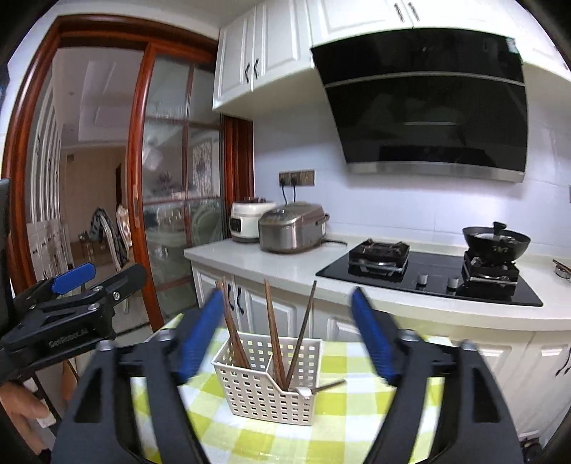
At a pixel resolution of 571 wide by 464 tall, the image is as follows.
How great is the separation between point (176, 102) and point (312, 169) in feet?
3.176

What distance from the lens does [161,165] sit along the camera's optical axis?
108.7 cm

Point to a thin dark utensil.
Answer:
(330, 386)

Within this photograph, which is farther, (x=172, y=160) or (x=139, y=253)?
(x=172, y=160)

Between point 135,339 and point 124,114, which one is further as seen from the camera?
point 124,114

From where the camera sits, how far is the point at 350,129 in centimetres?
86.8

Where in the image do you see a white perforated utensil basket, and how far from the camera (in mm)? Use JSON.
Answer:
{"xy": [264, 389], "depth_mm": 251}

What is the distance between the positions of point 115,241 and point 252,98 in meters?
1.888

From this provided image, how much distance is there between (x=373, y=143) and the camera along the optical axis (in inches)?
33.85

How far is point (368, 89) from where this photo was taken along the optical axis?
27.54 inches

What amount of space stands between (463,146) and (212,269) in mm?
1248

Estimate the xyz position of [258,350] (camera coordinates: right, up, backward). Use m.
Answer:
(-0.046, -0.188, -0.328)

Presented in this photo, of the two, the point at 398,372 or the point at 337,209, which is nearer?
the point at 398,372

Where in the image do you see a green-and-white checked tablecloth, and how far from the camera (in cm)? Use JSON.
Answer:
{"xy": [357, 410], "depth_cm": 28.7}

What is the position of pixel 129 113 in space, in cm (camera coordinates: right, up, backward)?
(-318.6, 247.5, -306.8)

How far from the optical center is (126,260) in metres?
1.949

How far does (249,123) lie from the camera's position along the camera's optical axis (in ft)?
4.697

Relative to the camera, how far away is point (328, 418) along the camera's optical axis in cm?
28.0

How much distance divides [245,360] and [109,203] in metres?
5.749

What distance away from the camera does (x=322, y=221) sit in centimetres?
106.0
